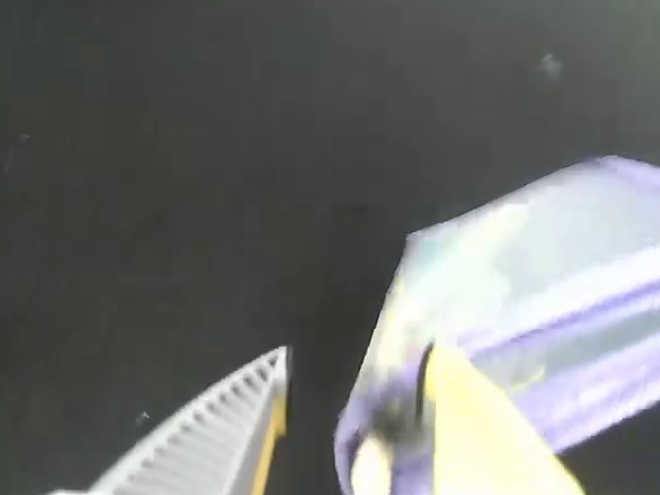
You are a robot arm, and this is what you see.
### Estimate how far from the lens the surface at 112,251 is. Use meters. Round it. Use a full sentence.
The distance between the camera and the surface at 112,251 comes out to 0.26 m.

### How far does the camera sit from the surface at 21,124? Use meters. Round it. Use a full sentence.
The camera sees the surface at 21,124 at a depth of 0.27 m.

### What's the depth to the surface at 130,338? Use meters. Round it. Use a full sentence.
In this image, the depth of the surface at 130,338 is roughly 0.25 m.

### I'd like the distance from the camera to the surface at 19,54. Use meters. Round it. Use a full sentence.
The surface at 19,54 is at a depth of 0.28 m.

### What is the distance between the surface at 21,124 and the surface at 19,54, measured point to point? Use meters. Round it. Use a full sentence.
The surface at 21,124 and the surface at 19,54 are 0.04 m apart.

